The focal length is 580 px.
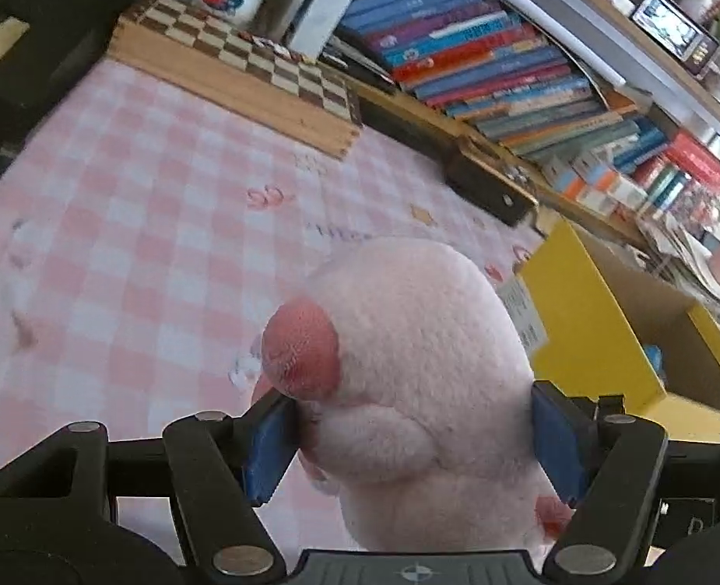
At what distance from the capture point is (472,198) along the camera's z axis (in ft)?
2.439

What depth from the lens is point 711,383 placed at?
1.741ft

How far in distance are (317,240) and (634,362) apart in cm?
26.9

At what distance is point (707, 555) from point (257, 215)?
43.9 cm

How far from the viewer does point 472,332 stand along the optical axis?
13.0 centimetres

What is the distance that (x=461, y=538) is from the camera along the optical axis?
12.4 centimetres

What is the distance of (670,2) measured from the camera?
704 millimetres

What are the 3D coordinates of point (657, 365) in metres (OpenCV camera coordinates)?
(0.286, 0.075, 0.510)

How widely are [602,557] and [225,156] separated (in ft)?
1.622

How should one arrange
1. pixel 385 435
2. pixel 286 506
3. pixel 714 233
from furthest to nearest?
pixel 714 233
pixel 286 506
pixel 385 435

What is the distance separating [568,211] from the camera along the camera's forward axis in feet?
3.026

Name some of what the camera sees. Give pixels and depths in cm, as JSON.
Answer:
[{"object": "tablecloth", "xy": [122, 219], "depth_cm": 37.3}, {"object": "darker pink bump", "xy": [301, 354], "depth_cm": 12.0}, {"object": "pink plush", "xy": [426, 359], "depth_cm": 12.5}]

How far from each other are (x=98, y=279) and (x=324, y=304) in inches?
9.75

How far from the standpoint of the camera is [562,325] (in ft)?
1.493

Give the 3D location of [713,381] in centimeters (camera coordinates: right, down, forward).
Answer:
(37.0, 10.1, 52.9)

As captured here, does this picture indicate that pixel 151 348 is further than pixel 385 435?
Yes

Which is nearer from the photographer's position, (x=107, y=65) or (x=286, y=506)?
(x=286, y=506)

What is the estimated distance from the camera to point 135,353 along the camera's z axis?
30.5 cm
